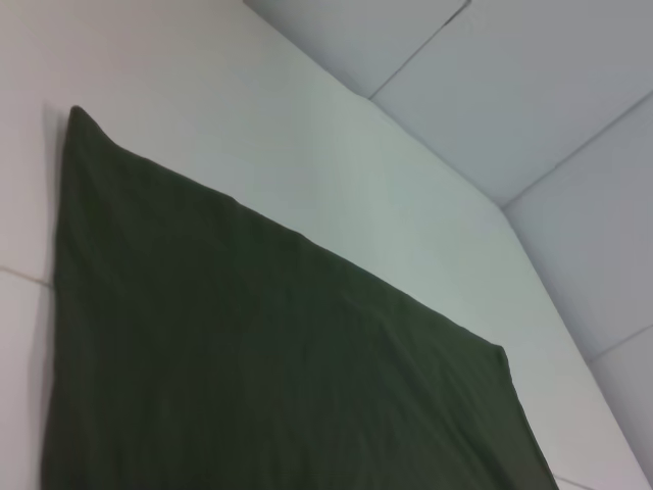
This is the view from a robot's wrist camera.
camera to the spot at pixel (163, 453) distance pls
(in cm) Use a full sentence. Relative to the camera, the spot at pixel (163, 453) sits at a depth of 29.1 cm.
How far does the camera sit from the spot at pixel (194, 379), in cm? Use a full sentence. The camera sees the spot at pixel (194, 379) at a depth of 33.3 cm.
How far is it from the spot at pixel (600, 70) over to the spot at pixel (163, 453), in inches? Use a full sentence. The segment joining the spot at pixel (600, 70) and the spot at pixel (163, 453) has a length of 36.0 in.
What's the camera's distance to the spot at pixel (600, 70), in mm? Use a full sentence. Along the camera's viewing axis, the spot at pixel (600, 70) is 960 mm out.
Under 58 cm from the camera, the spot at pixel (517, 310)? No.
